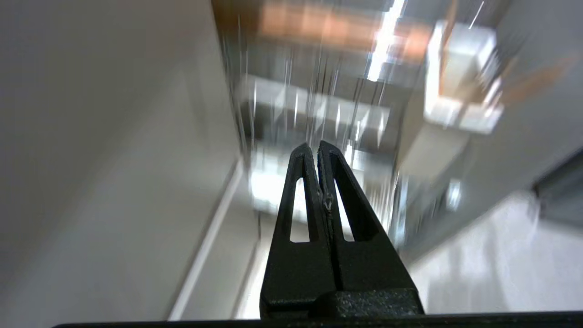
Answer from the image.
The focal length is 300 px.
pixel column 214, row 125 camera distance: 13.2 inches.
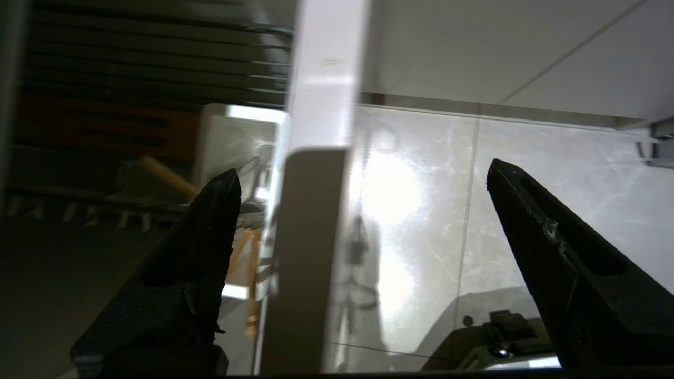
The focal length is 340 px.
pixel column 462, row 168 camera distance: 33.6 inches.
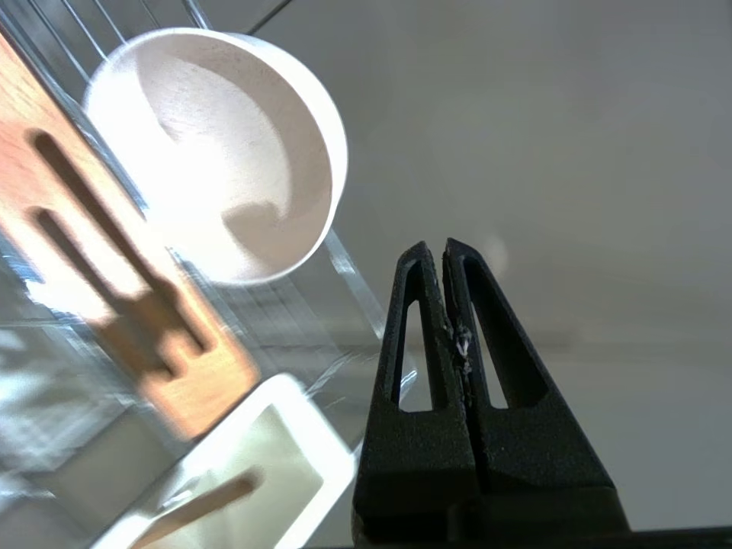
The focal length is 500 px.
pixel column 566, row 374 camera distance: 16.4 inches.
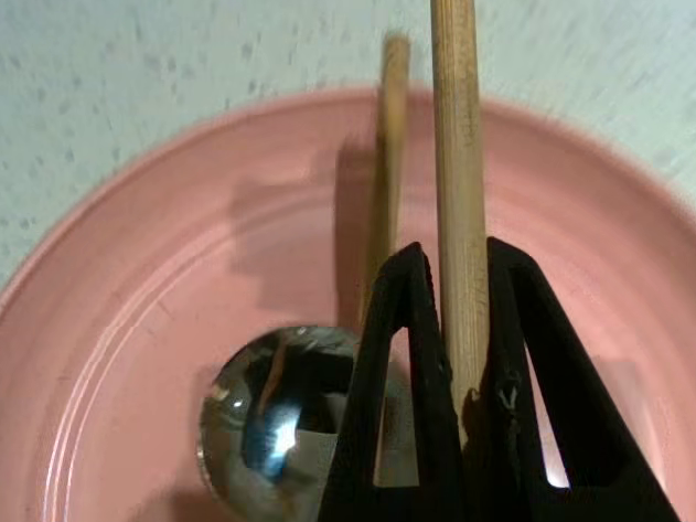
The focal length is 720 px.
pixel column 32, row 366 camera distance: 6.9 inches.
